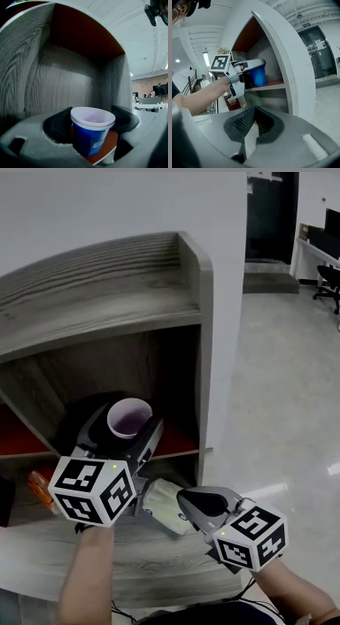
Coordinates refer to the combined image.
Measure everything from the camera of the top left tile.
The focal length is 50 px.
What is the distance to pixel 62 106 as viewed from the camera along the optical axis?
140 millimetres

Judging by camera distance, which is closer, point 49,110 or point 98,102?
point 49,110

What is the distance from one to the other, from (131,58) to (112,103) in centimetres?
304.8

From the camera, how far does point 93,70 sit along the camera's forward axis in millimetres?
216

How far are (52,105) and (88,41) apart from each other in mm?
219

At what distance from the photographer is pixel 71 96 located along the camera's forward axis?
15.8cm

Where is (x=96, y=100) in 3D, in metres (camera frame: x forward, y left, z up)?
(0.204, -0.055, -0.074)

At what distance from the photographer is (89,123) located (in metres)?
0.051

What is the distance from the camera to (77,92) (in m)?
0.168

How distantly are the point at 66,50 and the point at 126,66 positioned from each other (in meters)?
0.222

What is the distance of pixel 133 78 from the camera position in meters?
3.147

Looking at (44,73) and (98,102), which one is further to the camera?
(98,102)

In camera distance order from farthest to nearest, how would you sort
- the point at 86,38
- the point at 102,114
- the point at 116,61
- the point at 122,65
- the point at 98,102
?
the point at 98,102 → the point at 116,61 → the point at 122,65 → the point at 86,38 → the point at 102,114

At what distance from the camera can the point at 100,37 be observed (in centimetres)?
10.6

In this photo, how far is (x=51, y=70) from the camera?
0.449 ft

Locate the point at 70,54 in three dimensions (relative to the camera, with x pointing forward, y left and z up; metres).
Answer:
(0.172, 0.052, 0.109)

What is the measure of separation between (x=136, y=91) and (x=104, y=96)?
5194 mm

